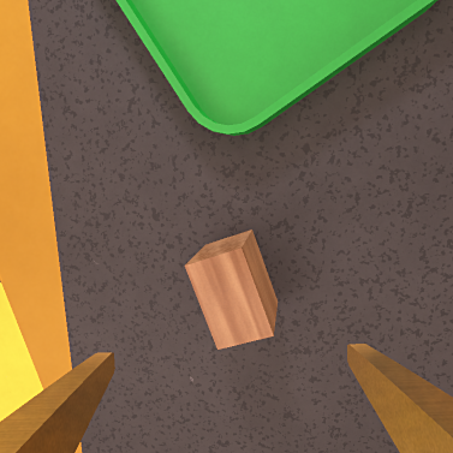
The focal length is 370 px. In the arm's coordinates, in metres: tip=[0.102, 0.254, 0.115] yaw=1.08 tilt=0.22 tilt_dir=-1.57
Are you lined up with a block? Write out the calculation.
Block: at (233, 290)
Where the gripper would land: (248, 302)
Gap right in the image ≈ -0.007 m
Gap up in the image ≈ 0.007 m
Image right, in the arm's axes = (cos(yaw), sin(yaw)) = (cos(1.08), sin(1.08)) = (0.471, 0.882)
Image up, in the arm's axes = (-sin(yaw), cos(yaw)) = (-0.882, 0.471)
Move = gap right × image right + gap up × image up = -0.007 × (0.471, 0.882) + 0.007 × (-0.882, 0.471) = (-0.009, -0.003) m
New position = tip + move = (0.102, 0.254) + (-0.009, -0.003) = (0.093, 0.251) m
Distance to move = √((-0.009)² + (-0.003)²) = 0.009 m
Lined up (within 0.02 m)? 0.009 < 0.02, so yes
